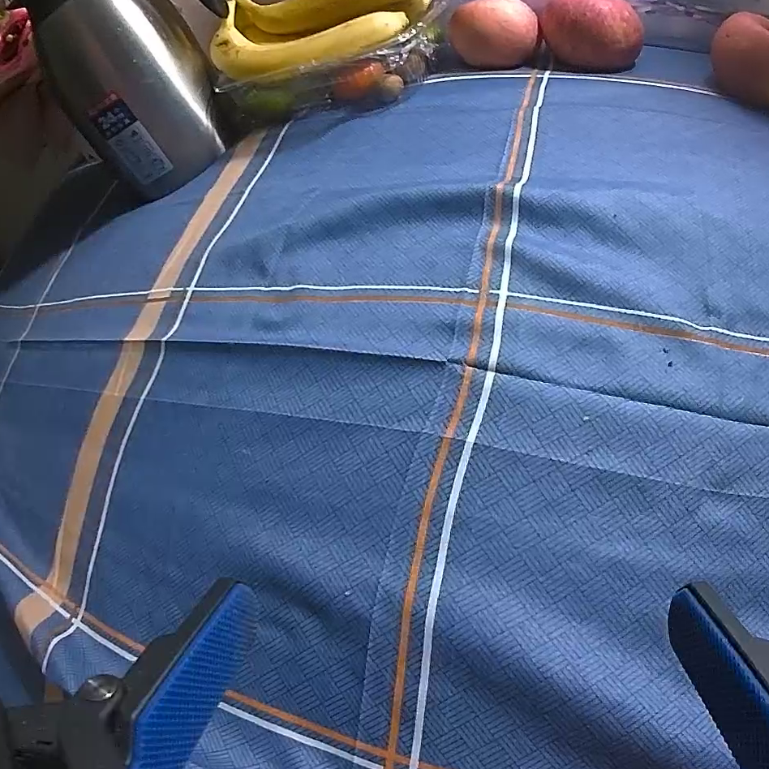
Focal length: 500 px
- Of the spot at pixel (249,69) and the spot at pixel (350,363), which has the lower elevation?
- The spot at pixel (350,363).
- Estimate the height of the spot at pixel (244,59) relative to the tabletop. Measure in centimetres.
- Approximately 6.9cm.
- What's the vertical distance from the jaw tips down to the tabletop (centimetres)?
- Approximately 5.9cm.
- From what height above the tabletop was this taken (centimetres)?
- Approximately 19.1cm.
